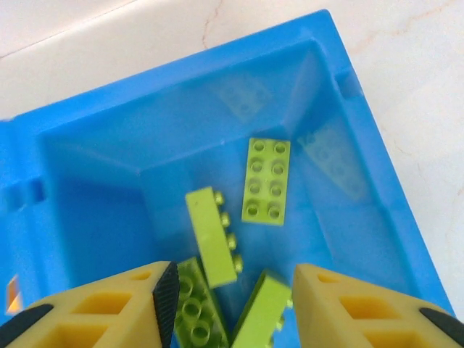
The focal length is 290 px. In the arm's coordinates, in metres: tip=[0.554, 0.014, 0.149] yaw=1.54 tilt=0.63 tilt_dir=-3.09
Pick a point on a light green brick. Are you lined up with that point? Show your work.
Light green brick: pixel (262, 318)
Going straight down, the gripper lands at: (243, 244)
Gap right in the image ≈ 0.013 m
Gap up in the image ≈ -0.044 m
Image right, in the arm's axes = (cos(yaw), sin(yaw)) = (cos(1.54), sin(1.54)) = (0.031, 1.000)
Image up, in the arm's axes = (-sin(yaw), cos(yaw)) = (-1.000, 0.031)
Move = gap right × image right + gap up × image up = 0.013 × (0.031, 1.000) + (-0.044) × (-1.000, 0.031) = (0.044, 0.012) m
Target = tip + move = (0.554, 0.014) + (0.044, 0.012) = (0.598, 0.026) m
Length of the move = √(0.044² + 0.012²) = 0.046 m
Lined up (within 0.02 m)? 0.046 ≥ 0.02, so no
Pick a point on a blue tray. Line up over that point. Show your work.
Blue tray: pixel (100, 164)
Going straight down, the gripper lands at: (243, 244)
Gap right in the image ≈ -0.085 m
Gap up in the image ≈ 0.050 m
Image right, in the arm's axes = (cos(yaw), sin(yaw)) = (cos(1.54), sin(1.54)) = (0.031, 1.000)
Image up, in the arm's axes = (-sin(yaw), cos(yaw)) = (-1.000, 0.031)
Move = gap right × image right + gap up × image up = -0.085 × (0.031, 1.000) + 0.050 × (-1.000, 0.031) = (-0.053, -0.083) m
Target = tip + move = (0.554, 0.014) + (-0.053, -0.083) = (0.501, -0.069) m
Length of the move = √((-0.053)² + (-0.083)²) = 0.098 m
Lined up already (within 0.02 m)? 0.098 ≥ 0.02, so no
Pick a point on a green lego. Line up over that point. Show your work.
Green lego: pixel (264, 195)
Going straight down, the gripper lands at: (243, 244)
Gap right in the image ≈ 0.017 m
Gap up in the image ≈ 0.038 m
Image right, in the arm's axes = (cos(yaw), sin(yaw)) = (cos(1.54), sin(1.54)) = (0.031, 1.000)
Image up, in the arm's axes = (-sin(yaw), cos(yaw)) = (-1.000, 0.031)
Move = gap right × image right + gap up × image up = 0.017 × (0.031, 1.000) + 0.038 × (-1.000, 0.031) = (-0.037, 0.018) m
Target = tip + move = (0.554, 0.014) + (-0.037, 0.018) = (0.517, 0.032) m
Length of the move = √((-0.037)² + 0.018²) = 0.041 m
Lined up already (within 0.02 m)? 0.041 ≥ 0.02, so no
